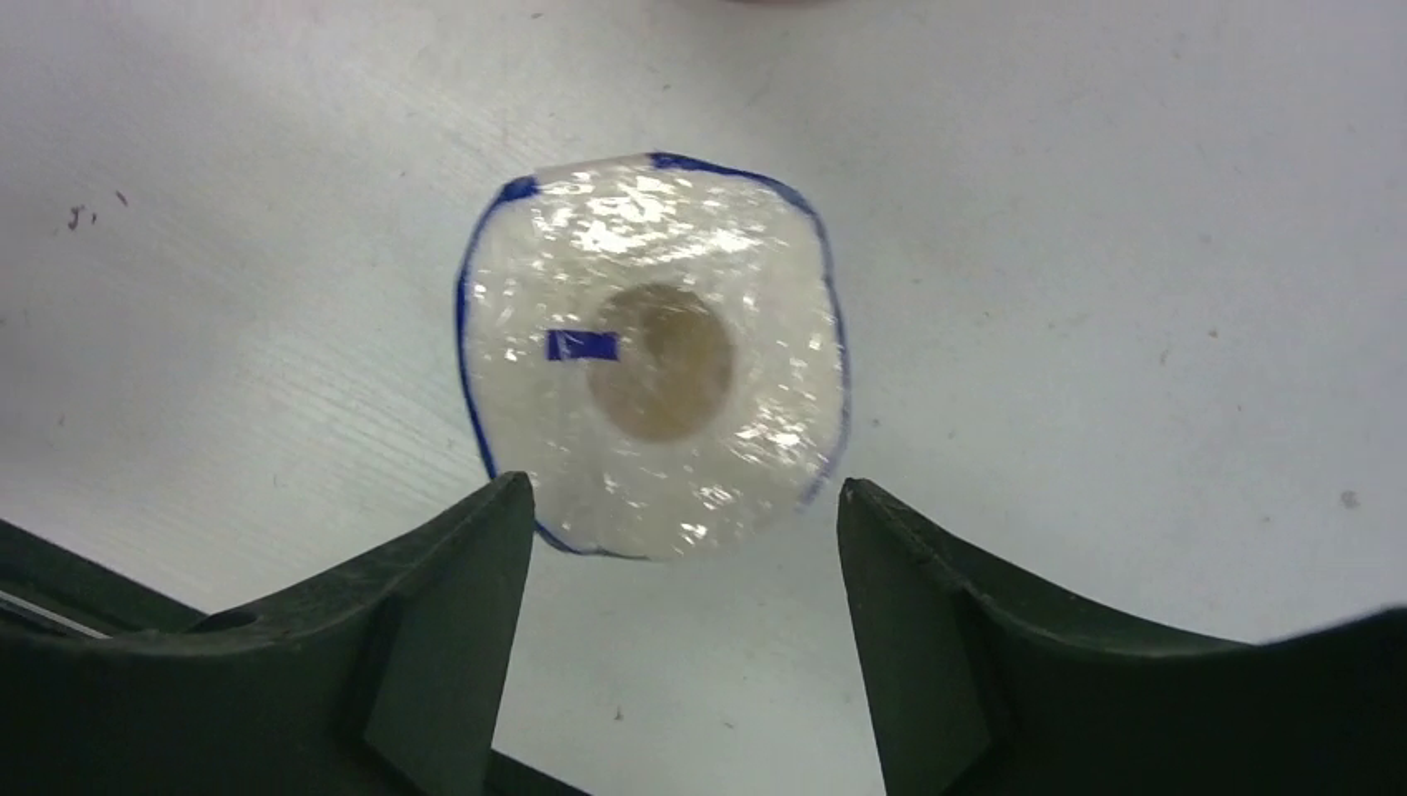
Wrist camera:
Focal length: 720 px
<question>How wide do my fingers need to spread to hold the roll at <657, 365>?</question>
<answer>0.097 m</answer>
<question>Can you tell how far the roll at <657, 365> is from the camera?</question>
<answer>0.182 m</answer>
